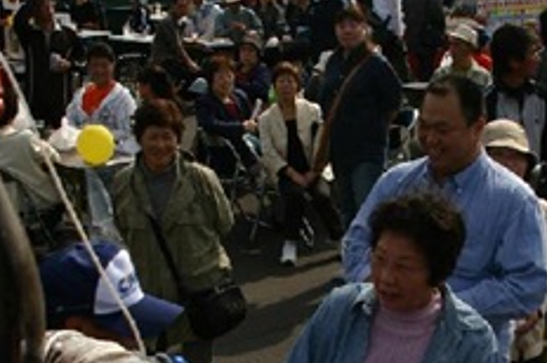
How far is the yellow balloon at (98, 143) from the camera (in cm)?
610.5
